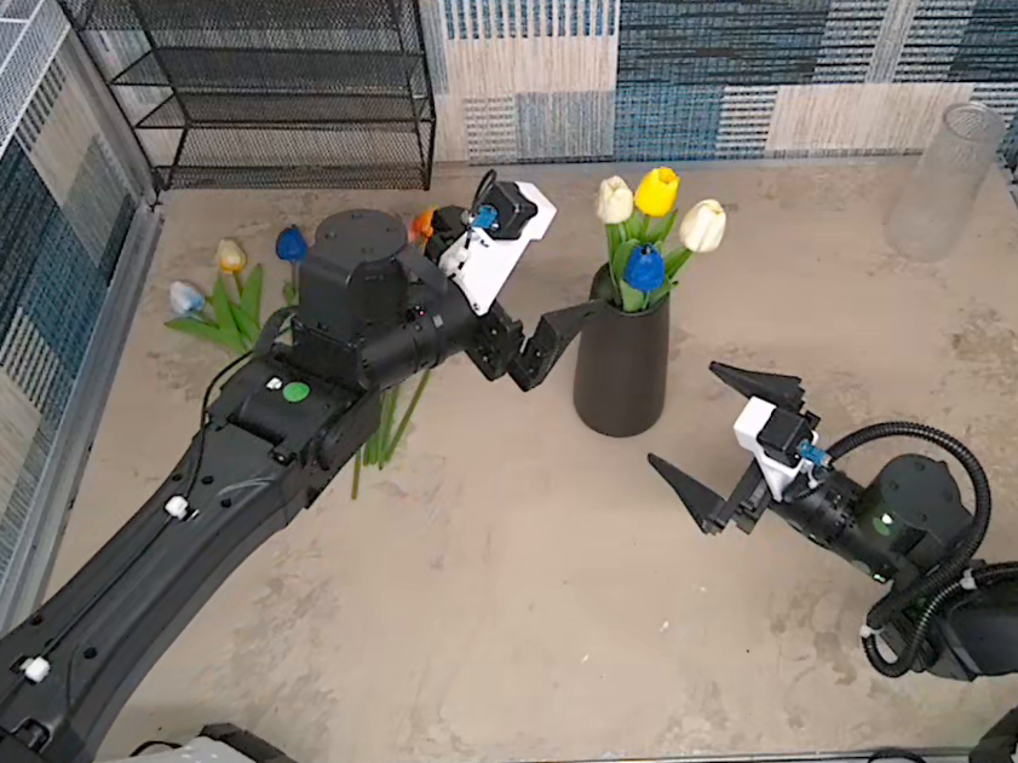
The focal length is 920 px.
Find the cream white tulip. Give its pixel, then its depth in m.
(703, 227), 0.760 m
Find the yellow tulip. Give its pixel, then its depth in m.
(657, 191), 0.789 m
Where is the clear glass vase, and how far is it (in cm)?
(938, 195), 106.0 cm
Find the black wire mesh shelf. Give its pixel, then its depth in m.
(249, 51), 1.128 m
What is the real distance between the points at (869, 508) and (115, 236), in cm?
98.7
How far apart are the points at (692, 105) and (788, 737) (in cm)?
75.0
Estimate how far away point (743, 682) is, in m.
0.829
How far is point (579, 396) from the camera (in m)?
0.993
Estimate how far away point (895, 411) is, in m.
0.994
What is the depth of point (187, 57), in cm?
112.5
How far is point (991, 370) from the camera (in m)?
1.042
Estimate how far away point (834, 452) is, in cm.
66.0
